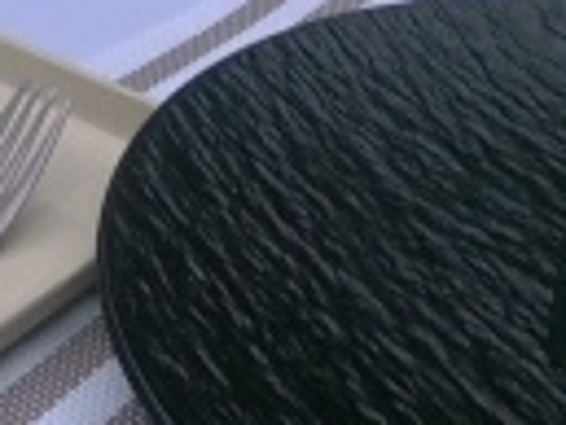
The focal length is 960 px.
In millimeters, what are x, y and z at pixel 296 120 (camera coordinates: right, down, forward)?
(2, -24, 256)

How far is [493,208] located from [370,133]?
0.120 feet

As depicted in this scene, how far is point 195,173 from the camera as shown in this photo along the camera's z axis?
0.231m

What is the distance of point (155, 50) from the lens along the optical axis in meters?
0.315

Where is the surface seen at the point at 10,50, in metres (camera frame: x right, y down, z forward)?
(-0.085, -0.051, 0.287)

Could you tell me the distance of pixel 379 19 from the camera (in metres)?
0.286

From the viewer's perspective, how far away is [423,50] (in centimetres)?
28.1

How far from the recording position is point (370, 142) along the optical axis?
254mm

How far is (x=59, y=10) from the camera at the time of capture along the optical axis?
1.111 feet

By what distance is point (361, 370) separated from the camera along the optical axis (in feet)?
0.636

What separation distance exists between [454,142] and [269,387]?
101 millimetres

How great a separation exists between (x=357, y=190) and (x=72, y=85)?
94 mm

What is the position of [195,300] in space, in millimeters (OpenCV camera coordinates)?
(-19, 18, 199)

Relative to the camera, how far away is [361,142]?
0.833ft

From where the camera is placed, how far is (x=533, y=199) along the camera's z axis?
0.245 metres

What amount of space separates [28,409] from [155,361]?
35mm
